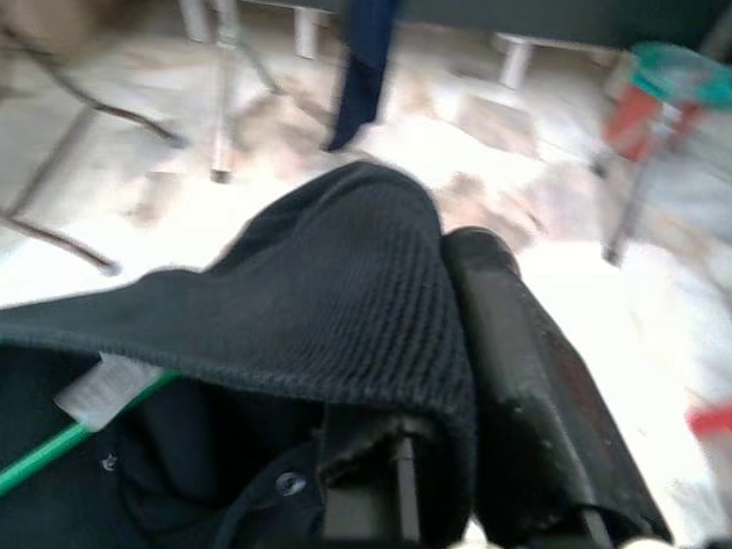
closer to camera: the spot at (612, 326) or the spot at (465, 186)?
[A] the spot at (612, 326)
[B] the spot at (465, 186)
[A]
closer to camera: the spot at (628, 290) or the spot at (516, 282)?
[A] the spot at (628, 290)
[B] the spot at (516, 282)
[B]
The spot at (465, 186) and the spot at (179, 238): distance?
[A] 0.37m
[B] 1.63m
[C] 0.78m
[C]
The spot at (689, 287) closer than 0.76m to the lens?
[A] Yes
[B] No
[B]
